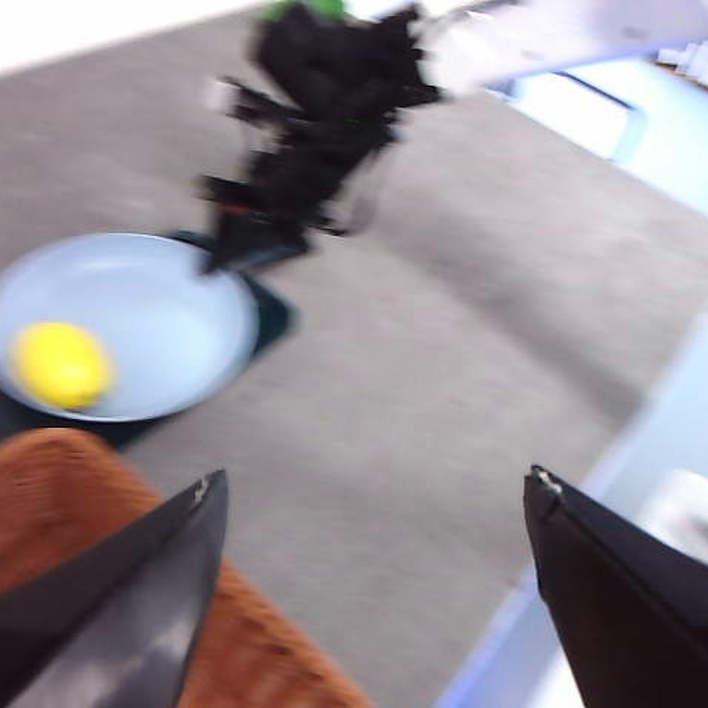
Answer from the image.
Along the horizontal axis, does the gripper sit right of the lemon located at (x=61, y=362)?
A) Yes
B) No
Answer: A)
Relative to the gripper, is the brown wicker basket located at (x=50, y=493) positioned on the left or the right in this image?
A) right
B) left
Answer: B)
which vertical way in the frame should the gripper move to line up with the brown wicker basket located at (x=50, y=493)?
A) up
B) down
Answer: B)
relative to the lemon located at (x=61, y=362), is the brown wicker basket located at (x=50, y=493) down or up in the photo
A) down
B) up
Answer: A)
